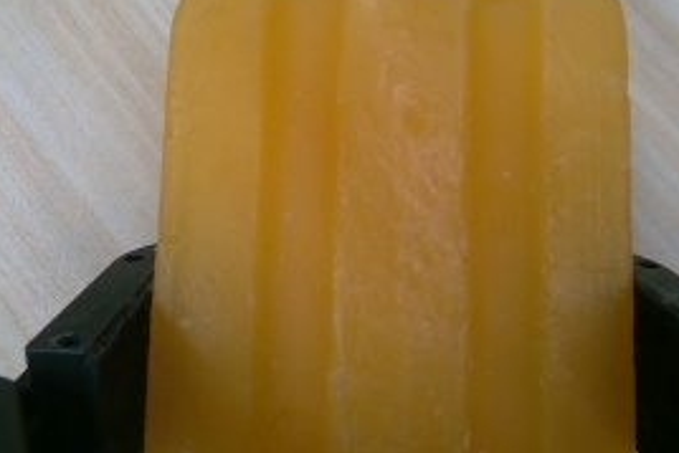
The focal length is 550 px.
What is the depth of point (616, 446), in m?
0.072
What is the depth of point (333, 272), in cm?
7.2
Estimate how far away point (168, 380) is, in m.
0.072
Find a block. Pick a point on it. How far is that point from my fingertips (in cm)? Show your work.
Where the fingertips would meet: at (369, 264), depth ≈ 11.2 cm
Block: at (391, 261), depth ≈ 7.2 cm
Ahead = object depth − fingertip depth = 7.2 − 11.2 = -4.0 cm
Right of the fingertips ≈ 0.0 cm
Down from the fingertips ≈ -0.3 cm
Straight-line distance = √(ahead² + right² + down²) = √((-4.0)² + 0.0² + (-0.3)²) = 4.0 cm
